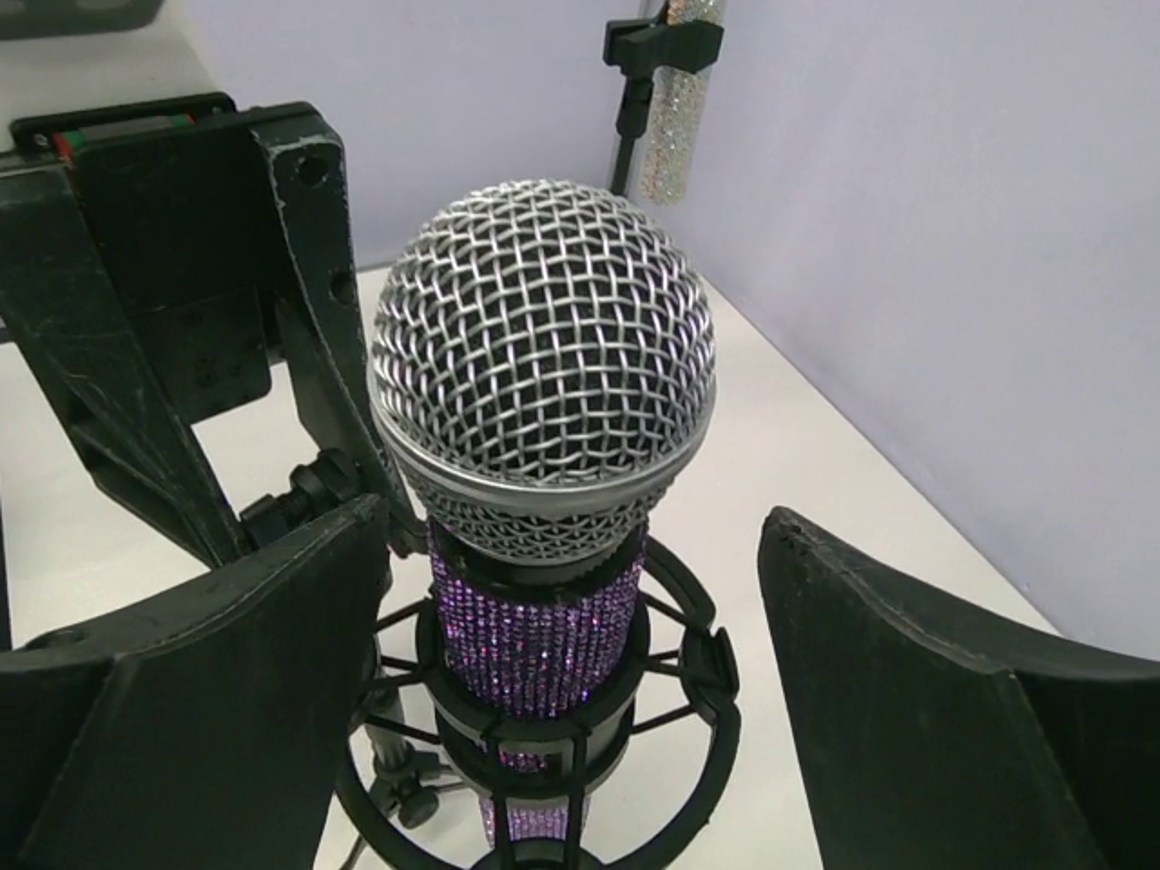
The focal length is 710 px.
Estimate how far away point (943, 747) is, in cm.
7.3
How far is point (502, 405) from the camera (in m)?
0.096
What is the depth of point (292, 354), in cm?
21.8
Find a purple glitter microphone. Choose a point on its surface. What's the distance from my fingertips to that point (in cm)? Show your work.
Where the fingertips would meet: at (569, 519), depth ≈ 14.9 cm
Purple glitter microphone: at (546, 388), depth ≈ 9.6 cm
Ahead = object depth - fingertip depth = 9.6 - 14.9 = -5.3 cm
Right of the fingertips ≈ -0.2 cm
Down from the fingertips ≈ -2.4 cm
Straight-line distance = sqrt(ahead^2 + right^2 + down^2) = sqrt((-5.3)^2 + (-0.2)^2 + (-2.4)^2) = 5.8 cm
